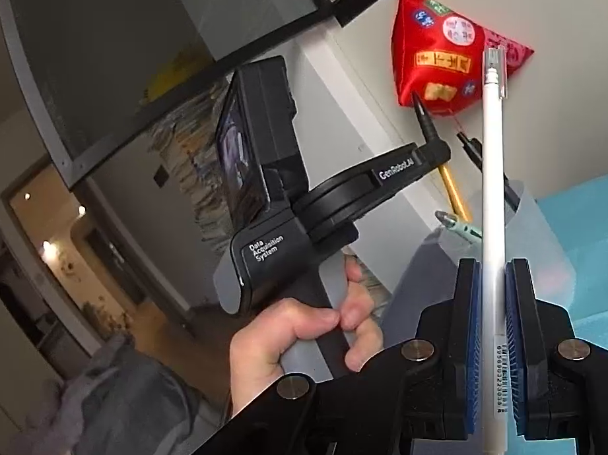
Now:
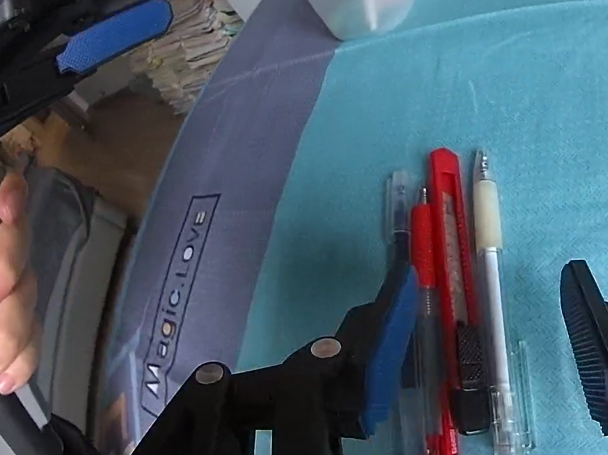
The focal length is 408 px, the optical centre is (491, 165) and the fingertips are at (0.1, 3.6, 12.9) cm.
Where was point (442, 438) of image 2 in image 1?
out of view
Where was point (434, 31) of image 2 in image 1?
[607, 318]
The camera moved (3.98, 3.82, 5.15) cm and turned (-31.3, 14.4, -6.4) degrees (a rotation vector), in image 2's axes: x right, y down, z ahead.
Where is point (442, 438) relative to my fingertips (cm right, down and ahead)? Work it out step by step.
Same point in image 1: out of view, so can't triangulate
Depth by eye ≈ 12.0 cm
Right of the camera ≈ -1.7 cm
Down from the camera ≈ 9.6 cm
Offset = (right, down, depth) - fingertips = (-1.7, 9.6, 12.0) - (0.1, 3.6, 12.9) = (-1.8, 6.0, -0.9) cm
Would closing now pinch that exact spot? no
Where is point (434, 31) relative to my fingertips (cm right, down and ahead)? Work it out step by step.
Same point in image 1: (607, 318)
Lens distortion: too large to triangulate
Depth by eye ≈ 24.4 cm
Right of the camera ≈ -3.5 cm
Down from the camera ≈ -8.4 cm
Offset = (right, down, depth) - fingertips = (-3.5, -8.4, 24.4) - (0.1, 3.6, 12.9) = (-3.6, -12.0, 11.5) cm
Would closing now pinch that exact spot? no
